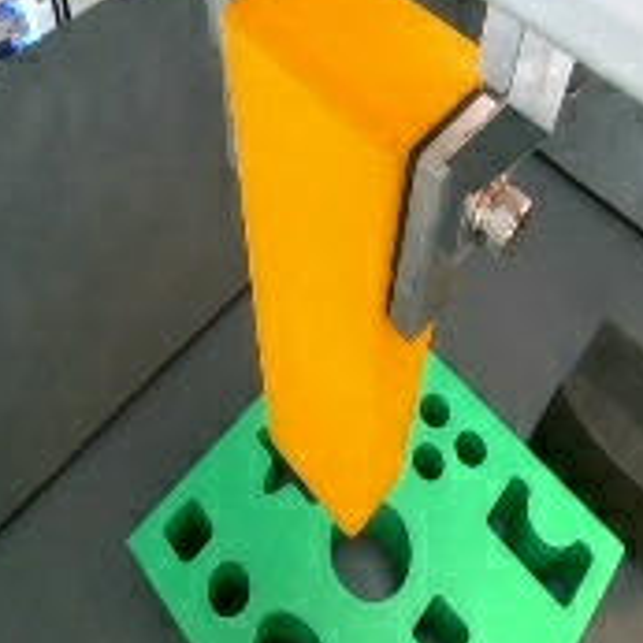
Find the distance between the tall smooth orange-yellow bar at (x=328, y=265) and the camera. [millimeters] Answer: 150 mm
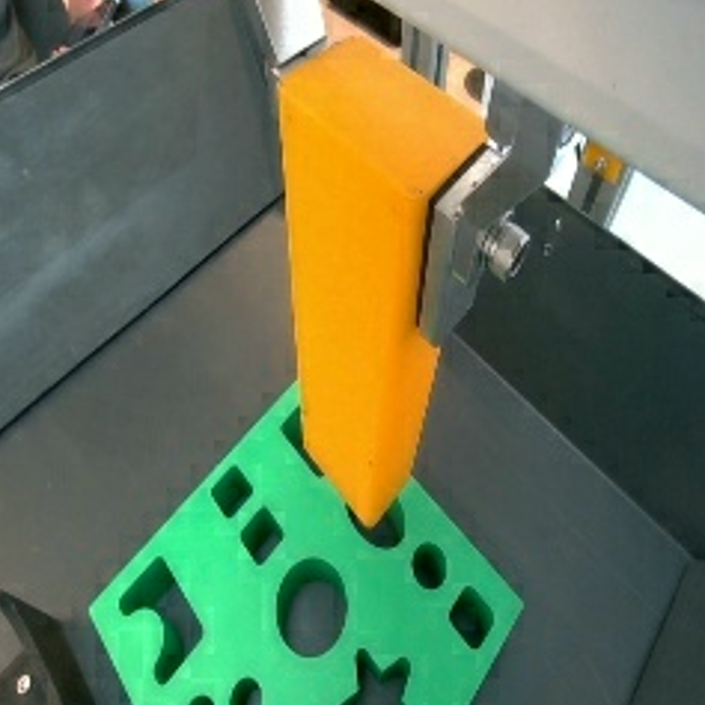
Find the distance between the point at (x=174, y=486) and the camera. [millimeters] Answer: 432 mm
